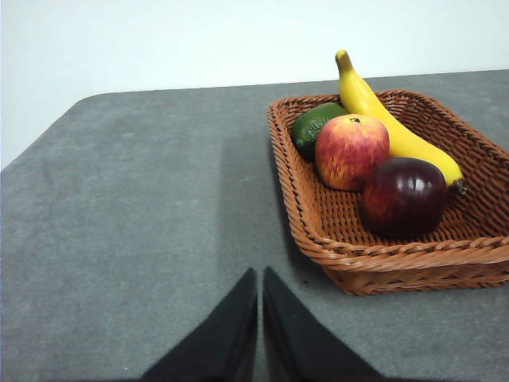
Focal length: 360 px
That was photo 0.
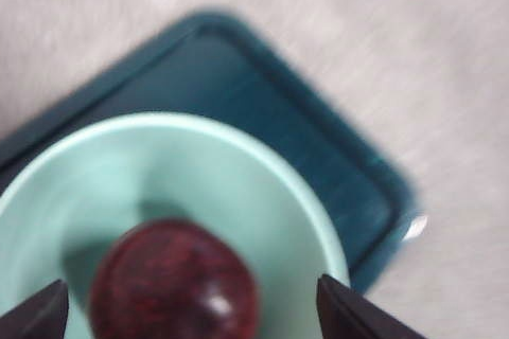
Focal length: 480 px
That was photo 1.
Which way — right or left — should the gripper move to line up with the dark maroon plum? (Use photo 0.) Right
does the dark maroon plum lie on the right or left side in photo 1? Left
